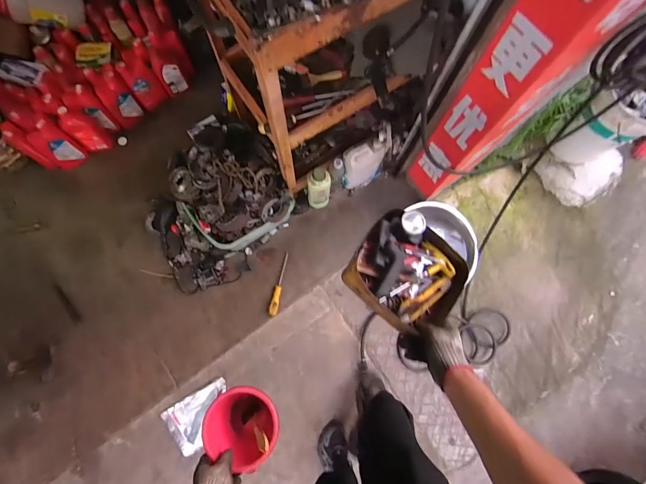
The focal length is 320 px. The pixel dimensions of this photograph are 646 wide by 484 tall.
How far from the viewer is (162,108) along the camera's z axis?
59.40 inches

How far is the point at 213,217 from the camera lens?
1104 mm

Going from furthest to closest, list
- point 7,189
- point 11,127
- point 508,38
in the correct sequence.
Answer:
point 7,189 > point 11,127 > point 508,38

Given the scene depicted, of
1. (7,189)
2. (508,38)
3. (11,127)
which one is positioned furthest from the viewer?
(7,189)

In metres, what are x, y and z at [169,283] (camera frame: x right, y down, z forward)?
(-0.622, 0.167, 1.271)

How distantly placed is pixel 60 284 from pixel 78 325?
0.195 meters

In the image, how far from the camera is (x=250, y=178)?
109.4cm

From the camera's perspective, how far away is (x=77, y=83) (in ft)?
4.237

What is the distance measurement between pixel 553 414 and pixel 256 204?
1633 mm

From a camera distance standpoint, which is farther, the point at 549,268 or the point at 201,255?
the point at 549,268

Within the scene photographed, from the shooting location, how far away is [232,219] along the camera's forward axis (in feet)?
3.728

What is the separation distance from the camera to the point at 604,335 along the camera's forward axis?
63.85 inches

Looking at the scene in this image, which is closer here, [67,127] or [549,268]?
[67,127]

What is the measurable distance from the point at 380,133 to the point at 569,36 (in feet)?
1.980

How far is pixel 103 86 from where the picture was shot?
1296 millimetres

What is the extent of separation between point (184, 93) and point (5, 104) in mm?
666

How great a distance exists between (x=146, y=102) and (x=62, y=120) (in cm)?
34.0

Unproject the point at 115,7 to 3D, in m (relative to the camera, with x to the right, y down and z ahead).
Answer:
(-0.913, -1.029, 1.416)

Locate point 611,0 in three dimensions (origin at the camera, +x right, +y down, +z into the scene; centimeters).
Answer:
(48.9, -40.9, 57.0)

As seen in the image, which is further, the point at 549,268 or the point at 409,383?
the point at 549,268

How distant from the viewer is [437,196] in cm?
151.7

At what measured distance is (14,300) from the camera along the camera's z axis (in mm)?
1247

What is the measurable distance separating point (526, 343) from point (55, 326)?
202.9cm
